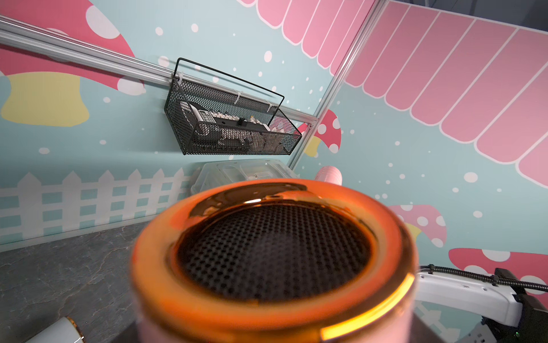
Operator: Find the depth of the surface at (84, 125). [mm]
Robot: roughly 401 millimeters
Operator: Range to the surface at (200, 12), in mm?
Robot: roughly 430 millimeters
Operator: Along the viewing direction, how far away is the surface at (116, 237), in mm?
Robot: roughly 513 millimeters
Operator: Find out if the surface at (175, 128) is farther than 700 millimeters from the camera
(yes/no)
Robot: no
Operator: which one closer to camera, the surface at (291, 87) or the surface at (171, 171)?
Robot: the surface at (171, 171)
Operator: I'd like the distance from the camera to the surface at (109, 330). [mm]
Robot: roughly 376 millimeters
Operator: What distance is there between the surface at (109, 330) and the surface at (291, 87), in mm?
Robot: roughly 794 millimeters
